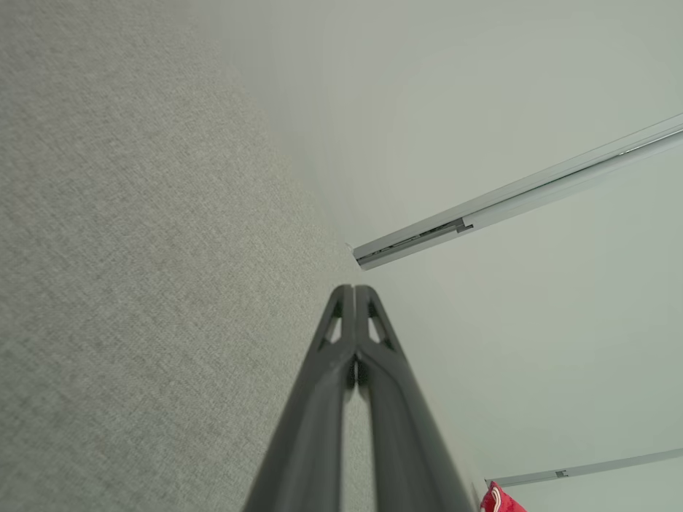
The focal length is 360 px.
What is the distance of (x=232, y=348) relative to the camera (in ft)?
0.660

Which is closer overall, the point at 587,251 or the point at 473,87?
the point at 473,87

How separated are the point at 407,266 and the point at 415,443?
0.794 metres

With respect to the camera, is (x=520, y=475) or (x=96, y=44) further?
(x=520, y=475)

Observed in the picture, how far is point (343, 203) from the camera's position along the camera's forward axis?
2.569 ft

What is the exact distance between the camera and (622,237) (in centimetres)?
71.4

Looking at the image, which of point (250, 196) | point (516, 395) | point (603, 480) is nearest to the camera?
point (250, 196)

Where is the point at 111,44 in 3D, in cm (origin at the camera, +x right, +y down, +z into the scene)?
(-13.7, -12.6, 21.8)

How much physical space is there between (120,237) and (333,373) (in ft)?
0.467

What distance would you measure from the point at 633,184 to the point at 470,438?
2.831ft

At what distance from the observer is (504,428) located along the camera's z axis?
105.4 centimetres

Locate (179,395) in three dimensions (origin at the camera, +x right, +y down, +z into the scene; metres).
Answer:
(-0.074, 0.064, 0.163)

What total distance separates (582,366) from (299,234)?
93.5cm

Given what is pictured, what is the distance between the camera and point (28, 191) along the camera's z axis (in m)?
0.143

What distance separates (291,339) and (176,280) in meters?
0.092

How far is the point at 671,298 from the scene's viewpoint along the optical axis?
761 millimetres

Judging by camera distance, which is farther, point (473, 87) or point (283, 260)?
point (473, 87)

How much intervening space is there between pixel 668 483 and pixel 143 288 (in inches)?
65.19

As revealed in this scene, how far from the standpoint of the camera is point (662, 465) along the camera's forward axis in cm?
102.8

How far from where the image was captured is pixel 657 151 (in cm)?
61.4

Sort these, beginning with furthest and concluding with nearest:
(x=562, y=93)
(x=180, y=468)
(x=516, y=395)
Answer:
1. (x=516, y=395)
2. (x=562, y=93)
3. (x=180, y=468)

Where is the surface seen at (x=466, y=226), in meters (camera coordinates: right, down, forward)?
(0.271, -0.064, 0.763)

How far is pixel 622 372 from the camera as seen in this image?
885 millimetres
